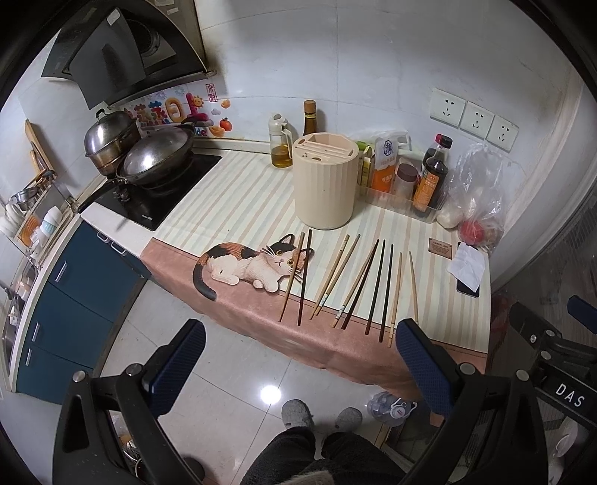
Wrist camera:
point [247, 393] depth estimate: 1008 millimetres.
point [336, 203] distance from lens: 506 millimetres.
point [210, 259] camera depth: 552 millimetres.
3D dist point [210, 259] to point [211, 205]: 209 millimetres.
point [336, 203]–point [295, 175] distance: 113 millimetres.
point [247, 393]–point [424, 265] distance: 1044 millimetres.
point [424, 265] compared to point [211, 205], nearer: Point [424, 265].
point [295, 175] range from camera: 492 millimetres.
